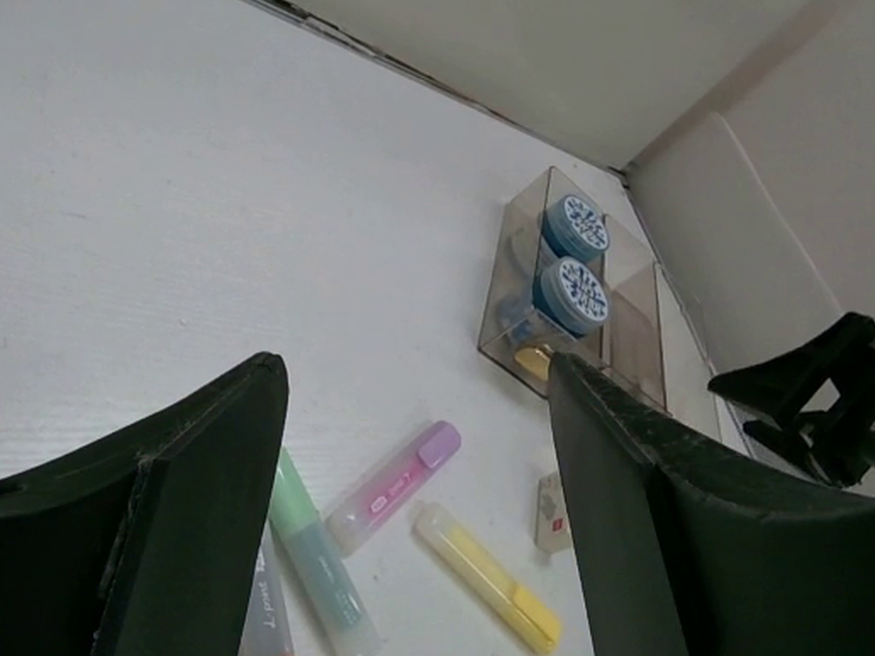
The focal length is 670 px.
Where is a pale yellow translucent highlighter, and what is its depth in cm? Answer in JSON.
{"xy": [514, 604], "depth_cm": 40.3}
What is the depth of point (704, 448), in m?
0.089
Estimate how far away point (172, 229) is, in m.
0.398
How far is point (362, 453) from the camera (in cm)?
40.1
